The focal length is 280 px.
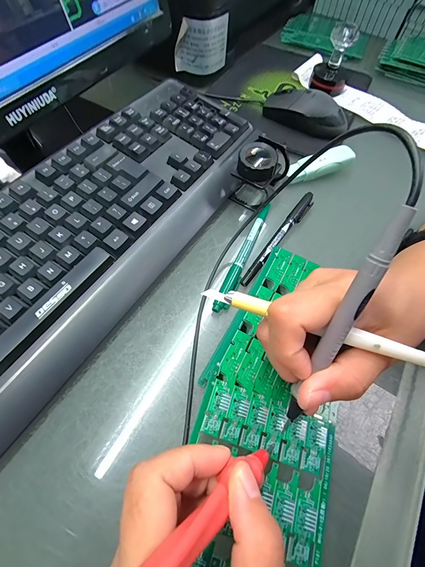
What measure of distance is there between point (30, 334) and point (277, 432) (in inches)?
7.30

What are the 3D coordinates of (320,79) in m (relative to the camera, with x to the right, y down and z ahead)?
(0.158, -0.300, 0.404)

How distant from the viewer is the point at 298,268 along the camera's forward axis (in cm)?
23.8

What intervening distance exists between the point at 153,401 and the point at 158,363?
0.03 metres

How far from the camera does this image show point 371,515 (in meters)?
0.18

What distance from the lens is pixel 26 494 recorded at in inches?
7.08

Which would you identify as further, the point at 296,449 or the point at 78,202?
the point at 78,202

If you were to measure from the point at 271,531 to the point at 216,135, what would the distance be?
33.9cm

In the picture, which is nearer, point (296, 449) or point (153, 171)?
point (296, 449)

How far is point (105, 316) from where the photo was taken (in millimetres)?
227

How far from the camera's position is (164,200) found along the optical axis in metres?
0.27

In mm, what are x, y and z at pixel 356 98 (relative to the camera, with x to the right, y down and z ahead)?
(214, -274, 410)

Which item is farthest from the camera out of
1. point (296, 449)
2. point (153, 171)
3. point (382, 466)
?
point (153, 171)

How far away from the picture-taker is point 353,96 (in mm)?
417

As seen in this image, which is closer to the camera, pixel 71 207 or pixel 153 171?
pixel 71 207

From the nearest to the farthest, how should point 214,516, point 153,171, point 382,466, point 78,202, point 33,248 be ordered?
point 214,516
point 382,466
point 33,248
point 78,202
point 153,171

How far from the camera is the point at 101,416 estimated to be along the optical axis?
20.3cm

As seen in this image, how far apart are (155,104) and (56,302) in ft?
0.85

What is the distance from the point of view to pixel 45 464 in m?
0.19

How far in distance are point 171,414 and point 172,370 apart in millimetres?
31

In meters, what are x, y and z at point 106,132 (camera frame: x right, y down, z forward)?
(-0.111, -0.159, 0.290)

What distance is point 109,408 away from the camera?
205 millimetres

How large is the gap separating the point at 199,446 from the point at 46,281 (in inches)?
6.70
